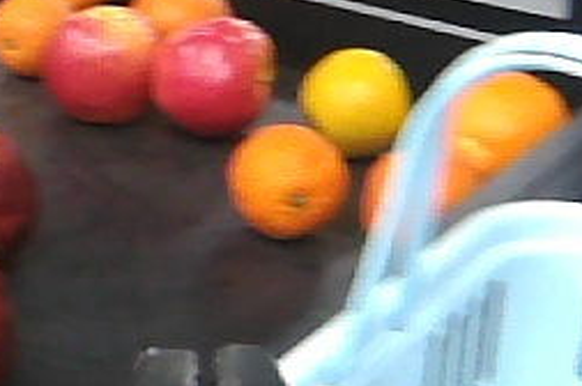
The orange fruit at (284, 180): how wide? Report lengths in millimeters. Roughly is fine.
About 75 mm.
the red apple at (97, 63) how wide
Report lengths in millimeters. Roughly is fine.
78 mm or so.
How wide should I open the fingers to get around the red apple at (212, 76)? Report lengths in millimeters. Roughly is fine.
Approximately 94 mm.
